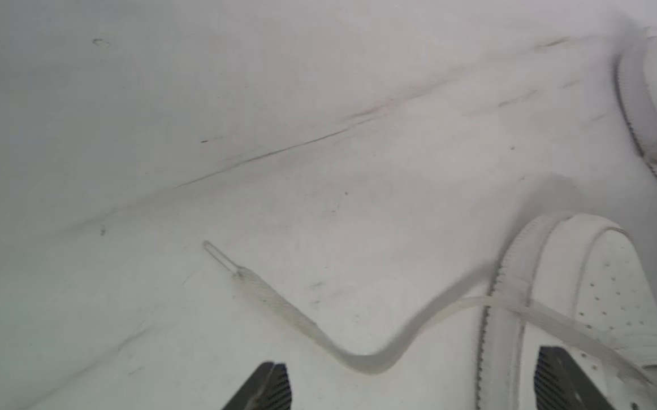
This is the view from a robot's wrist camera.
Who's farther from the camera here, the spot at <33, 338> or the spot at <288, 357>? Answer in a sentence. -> The spot at <288, 357> is further.
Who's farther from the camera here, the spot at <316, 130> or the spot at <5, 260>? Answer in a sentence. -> The spot at <316, 130> is further.
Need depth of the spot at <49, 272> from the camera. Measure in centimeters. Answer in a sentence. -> The camera is 16.8cm from the spot at <49, 272>.
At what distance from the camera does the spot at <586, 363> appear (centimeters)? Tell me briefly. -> Maybe 18.4cm.
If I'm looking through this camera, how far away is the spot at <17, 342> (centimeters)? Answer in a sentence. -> The spot at <17, 342> sits about 16.3cm away.
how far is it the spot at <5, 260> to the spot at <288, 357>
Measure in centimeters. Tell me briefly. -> approx 11.4cm
